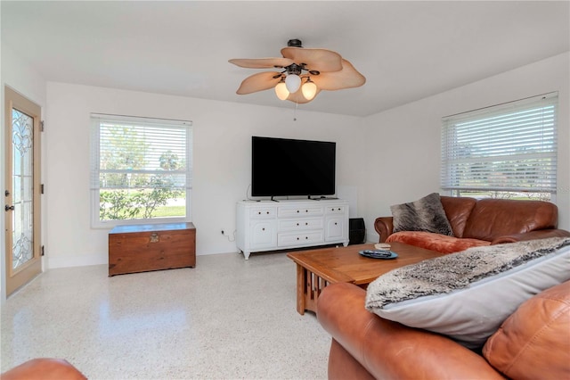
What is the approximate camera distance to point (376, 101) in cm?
414

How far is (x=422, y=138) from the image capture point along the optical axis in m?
4.07

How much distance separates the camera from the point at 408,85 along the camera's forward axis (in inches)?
136

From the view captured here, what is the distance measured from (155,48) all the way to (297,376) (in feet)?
9.07

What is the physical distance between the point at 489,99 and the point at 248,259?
3524 millimetres

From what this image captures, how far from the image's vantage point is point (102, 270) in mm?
3303

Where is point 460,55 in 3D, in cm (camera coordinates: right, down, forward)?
(164, -126, 264)

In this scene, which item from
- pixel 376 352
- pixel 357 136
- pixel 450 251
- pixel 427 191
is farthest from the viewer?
pixel 357 136

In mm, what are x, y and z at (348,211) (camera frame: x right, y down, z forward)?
(1046, 358, 4617)

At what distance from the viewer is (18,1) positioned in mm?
1867

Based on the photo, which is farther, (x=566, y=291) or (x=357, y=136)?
(x=357, y=136)

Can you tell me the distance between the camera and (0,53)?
2.39 meters

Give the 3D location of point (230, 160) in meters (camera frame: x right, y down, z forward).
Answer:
(-0.82, -0.45, 4.22)

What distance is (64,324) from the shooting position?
6.72ft

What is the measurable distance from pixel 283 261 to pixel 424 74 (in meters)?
2.78

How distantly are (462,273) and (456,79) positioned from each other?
3304mm

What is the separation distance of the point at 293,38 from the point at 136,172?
2707mm

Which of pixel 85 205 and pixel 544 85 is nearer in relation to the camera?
pixel 544 85

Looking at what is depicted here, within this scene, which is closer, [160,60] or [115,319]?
[115,319]

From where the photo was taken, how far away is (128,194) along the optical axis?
12.3 feet

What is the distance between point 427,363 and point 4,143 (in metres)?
3.43

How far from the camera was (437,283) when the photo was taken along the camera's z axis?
75 cm

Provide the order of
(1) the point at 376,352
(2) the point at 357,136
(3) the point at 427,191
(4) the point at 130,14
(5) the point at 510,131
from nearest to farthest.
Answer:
(1) the point at 376,352 → (4) the point at 130,14 → (5) the point at 510,131 → (3) the point at 427,191 → (2) the point at 357,136
